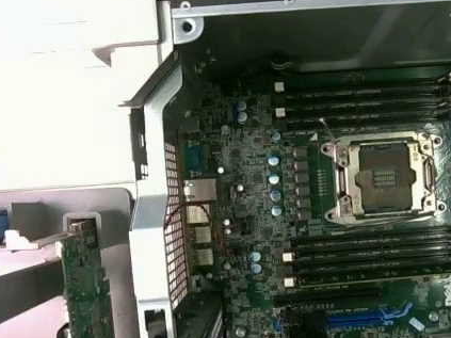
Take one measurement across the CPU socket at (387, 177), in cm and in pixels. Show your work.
True size ≈ 8.4 cm
Opposite edges: (335, 181), (433, 174)
Size in the image = √((433 - 335)² + (181 - 174)²) = 98 px
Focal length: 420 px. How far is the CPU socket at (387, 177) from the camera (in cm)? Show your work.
Distance = focal length × true size / size in the image = 420 × 8.4 / 98 = 36.0 cm
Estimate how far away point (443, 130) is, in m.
0.351
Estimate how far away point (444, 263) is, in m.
0.349
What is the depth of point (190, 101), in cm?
26.7
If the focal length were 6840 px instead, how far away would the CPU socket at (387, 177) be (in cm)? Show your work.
Distance = focal length × true size / size in the image = 6840 × 8.4 / 98 = 586.3 cm
